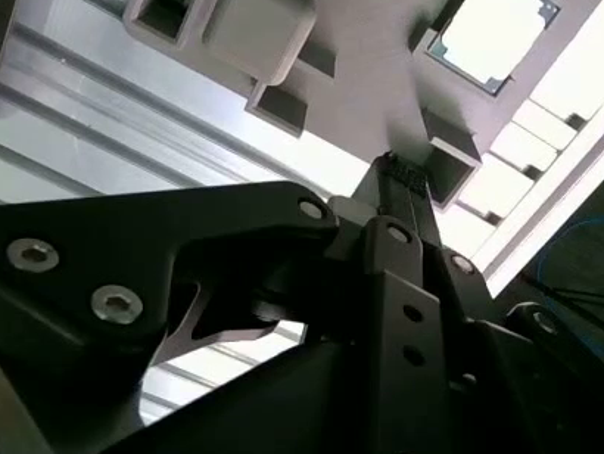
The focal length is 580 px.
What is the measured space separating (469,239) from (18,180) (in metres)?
0.298

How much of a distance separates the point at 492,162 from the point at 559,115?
4.8cm

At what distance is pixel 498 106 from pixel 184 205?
274 millimetres

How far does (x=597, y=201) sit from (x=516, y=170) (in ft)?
3.525

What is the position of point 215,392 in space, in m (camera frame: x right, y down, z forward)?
(-0.011, 0.021, 0.076)

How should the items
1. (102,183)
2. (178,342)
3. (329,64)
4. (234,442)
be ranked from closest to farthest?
1. (234,442)
2. (178,342)
3. (329,64)
4. (102,183)

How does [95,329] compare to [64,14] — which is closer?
[95,329]

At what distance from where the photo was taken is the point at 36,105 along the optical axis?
14.14 inches

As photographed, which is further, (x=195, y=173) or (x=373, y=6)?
(x=195, y=173)

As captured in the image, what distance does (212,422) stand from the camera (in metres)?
0.070

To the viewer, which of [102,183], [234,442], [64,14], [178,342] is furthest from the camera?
[102,183]

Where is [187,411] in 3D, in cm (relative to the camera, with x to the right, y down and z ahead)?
(-1.4, 2.2, 7.1)

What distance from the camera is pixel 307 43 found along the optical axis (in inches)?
12.55

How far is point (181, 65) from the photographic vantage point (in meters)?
0.339

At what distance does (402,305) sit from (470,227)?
0.303 metres

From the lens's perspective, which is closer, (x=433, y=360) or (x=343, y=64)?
(x=433, y=360)

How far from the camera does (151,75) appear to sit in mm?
345

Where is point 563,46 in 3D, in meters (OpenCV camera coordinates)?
(0.144, -0.100, 0.312)

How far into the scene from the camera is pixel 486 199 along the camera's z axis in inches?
14.67

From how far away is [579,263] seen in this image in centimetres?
137.6

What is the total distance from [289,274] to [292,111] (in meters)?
0.218

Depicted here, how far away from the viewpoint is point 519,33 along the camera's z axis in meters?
0.297

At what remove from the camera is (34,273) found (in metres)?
0.078
